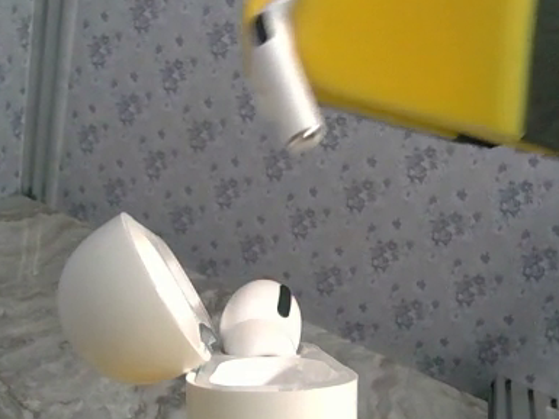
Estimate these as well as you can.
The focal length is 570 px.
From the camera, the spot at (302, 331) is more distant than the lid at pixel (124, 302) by 64cm.
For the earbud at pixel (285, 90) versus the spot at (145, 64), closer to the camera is the earbud at pixel (285, 90).
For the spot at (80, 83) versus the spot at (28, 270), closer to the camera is the spot at (28, 270).
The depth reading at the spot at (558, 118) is 10cm.
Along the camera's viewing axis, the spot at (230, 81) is 71cm out.
